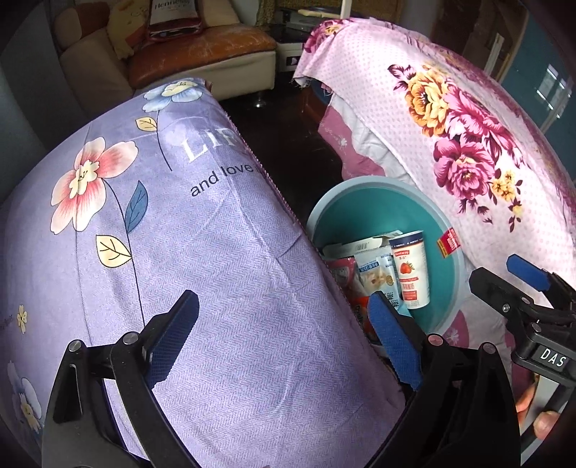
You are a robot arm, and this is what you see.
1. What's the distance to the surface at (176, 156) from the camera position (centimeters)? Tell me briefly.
21.3 cm or so.
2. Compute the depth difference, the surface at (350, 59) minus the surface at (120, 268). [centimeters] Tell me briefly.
Looks like 20.9 cm.
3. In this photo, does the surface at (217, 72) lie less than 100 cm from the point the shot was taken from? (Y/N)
Y.
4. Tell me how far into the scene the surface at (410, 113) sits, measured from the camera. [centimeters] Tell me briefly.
Its depth is about 32.3 cm.
